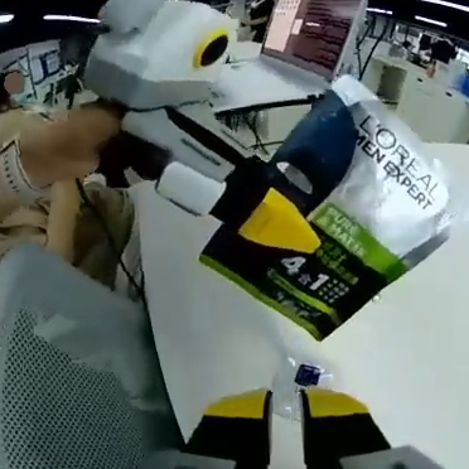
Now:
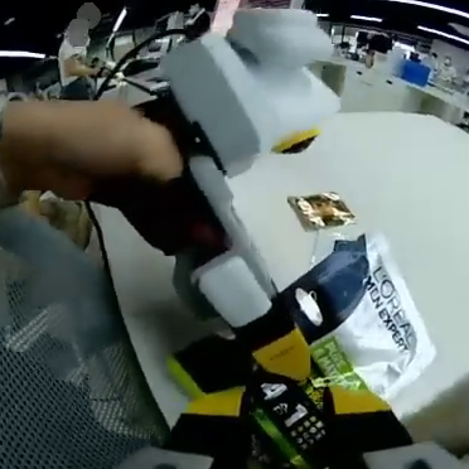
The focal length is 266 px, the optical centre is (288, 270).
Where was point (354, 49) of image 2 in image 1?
[417, 51]
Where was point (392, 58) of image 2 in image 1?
[453, 70]
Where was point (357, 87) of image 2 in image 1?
[415, 95]
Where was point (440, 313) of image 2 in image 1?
[428, 411]
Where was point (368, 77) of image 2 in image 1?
[428, 86]
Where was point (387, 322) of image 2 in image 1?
hidden
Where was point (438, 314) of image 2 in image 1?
[426, 412]
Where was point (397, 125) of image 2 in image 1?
[450, 164]
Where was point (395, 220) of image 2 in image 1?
[419, 304]
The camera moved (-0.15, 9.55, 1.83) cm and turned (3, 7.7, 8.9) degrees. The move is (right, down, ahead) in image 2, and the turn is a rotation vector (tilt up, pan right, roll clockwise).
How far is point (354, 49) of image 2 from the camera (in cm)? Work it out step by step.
In image 1: (417, 51)
Lens distortion: too large to triangulate
Depth ≈ 267.6 cm
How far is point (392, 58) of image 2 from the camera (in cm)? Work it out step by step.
In image 1: (453, 70)
Lens distortion: too large to triangulate
Depth ≈ 187.7 cm
